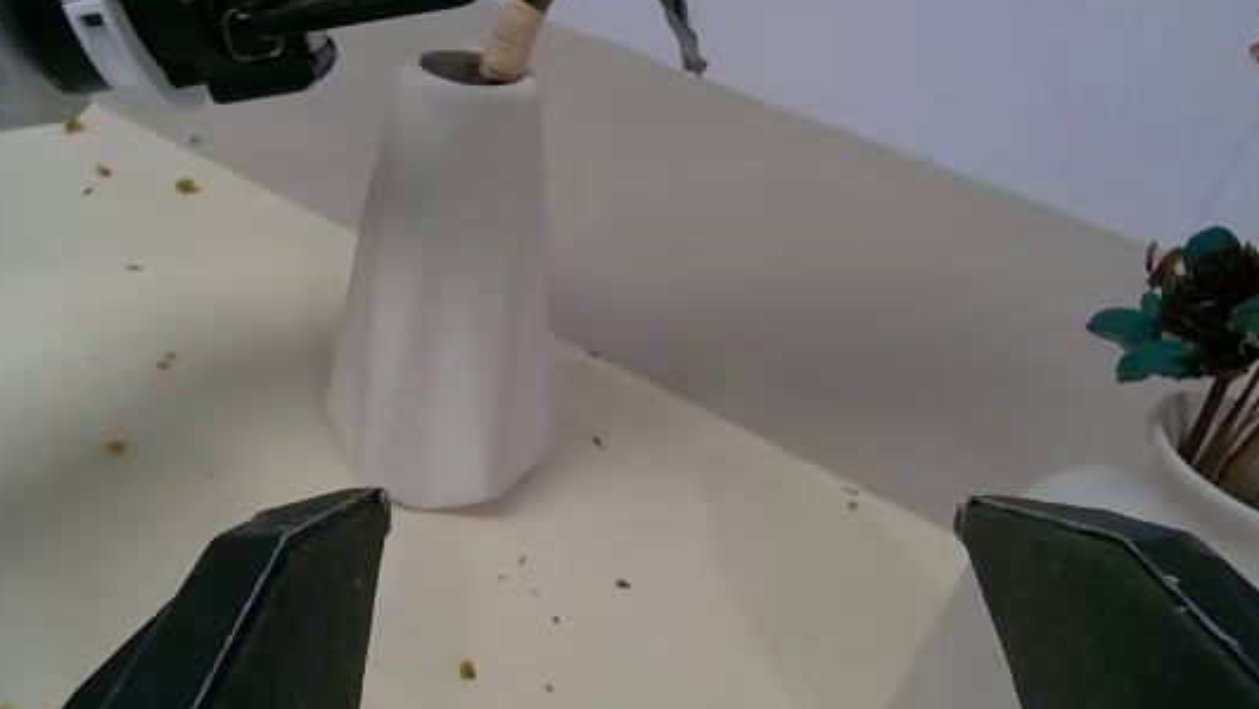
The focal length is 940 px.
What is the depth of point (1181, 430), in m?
0.201
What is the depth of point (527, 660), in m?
0.297
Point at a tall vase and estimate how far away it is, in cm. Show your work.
Location: (439, 366)
Edges: (438, 53), (438, 508)
Size in the image = 508 - 53 = 455 px
Actual size: about 14.9 cm
Depth = focal length * actual size / size in the image = 940 * 14.9 / 455 = 30.8 cm
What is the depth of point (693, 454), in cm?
39.6
